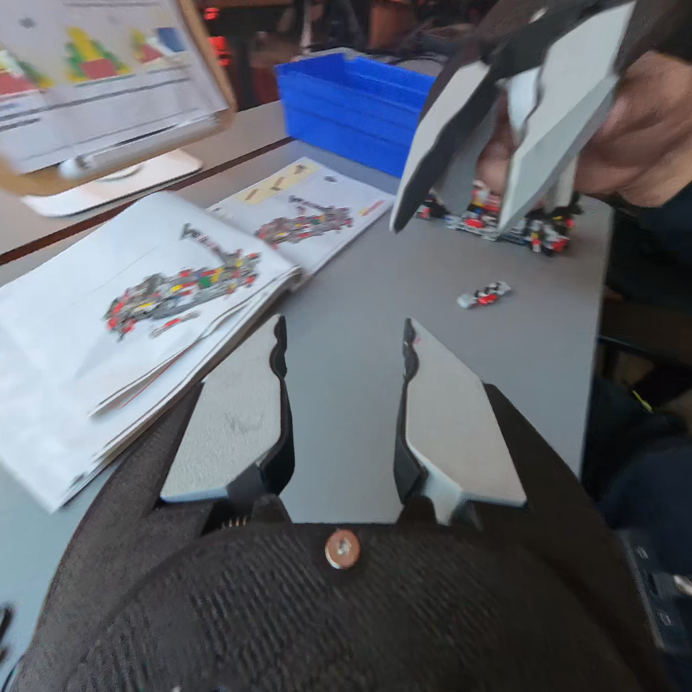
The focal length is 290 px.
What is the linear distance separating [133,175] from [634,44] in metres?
0.556

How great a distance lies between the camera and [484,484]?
0.064 metres

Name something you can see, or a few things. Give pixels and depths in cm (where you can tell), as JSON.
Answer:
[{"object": "open instruction booklet", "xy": [150, 299], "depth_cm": 28.0}, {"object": "blue bin", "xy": [352, 108], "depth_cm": 47.5}, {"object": "tilted screen", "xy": [101, 82], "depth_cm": 31.9}, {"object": "larger brick model", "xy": [524, 228]}]

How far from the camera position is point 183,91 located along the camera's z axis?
0.385 m

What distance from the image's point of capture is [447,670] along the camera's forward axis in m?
0.038

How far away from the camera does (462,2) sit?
135.98 inches

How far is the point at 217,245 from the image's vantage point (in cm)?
31.7

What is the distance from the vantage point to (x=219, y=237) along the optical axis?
32.2cm

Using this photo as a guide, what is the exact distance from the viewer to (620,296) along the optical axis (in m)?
0.864

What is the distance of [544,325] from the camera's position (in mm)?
333

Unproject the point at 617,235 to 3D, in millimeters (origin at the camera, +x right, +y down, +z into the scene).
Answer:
(869, -352, 928)

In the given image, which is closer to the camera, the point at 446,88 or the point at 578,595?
the point at 578,595

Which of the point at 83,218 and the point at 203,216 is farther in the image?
the point at 83,218

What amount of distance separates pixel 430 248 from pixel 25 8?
0.474m

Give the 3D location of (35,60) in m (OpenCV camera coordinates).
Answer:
(-0.300, -0.275, 0.280)

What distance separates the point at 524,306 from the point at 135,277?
431 mm

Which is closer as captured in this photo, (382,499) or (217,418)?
(217,418)

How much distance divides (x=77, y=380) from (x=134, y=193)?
31.4 centimetres
